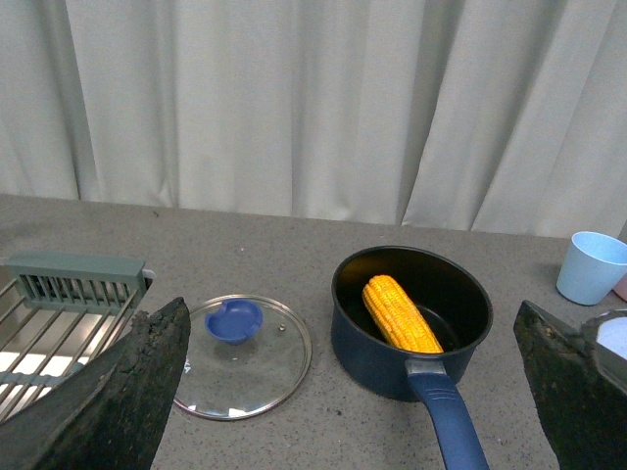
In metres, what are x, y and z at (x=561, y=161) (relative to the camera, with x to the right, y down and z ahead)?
(0.404, -0.130, 0.630)

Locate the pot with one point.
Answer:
(373, 342)

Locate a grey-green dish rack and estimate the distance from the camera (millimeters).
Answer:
(59, 313), 571 millimeters

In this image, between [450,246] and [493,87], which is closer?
[493,87]

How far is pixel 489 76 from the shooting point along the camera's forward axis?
56.4 centimetres

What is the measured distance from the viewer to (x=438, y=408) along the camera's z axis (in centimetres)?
30.1

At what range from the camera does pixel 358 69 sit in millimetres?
566

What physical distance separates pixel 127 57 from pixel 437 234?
0.57 m

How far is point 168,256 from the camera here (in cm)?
59.2

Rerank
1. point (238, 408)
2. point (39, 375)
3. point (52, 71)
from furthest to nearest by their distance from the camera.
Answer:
point (52, 71) → point (39, 375) → point (238, 408)

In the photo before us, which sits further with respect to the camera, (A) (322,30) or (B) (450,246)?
(B) (450,246)

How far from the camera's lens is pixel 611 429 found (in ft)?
0.23

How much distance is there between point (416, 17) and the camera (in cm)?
51.7

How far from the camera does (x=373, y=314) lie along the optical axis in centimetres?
45.6

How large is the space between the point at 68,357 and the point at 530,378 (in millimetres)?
570

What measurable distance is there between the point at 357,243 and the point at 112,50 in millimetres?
469

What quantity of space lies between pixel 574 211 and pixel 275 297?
21.42 inches

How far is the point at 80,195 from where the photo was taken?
0.72 meters

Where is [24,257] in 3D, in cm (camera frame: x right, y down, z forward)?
(-42.5, 2.3, 56.9)
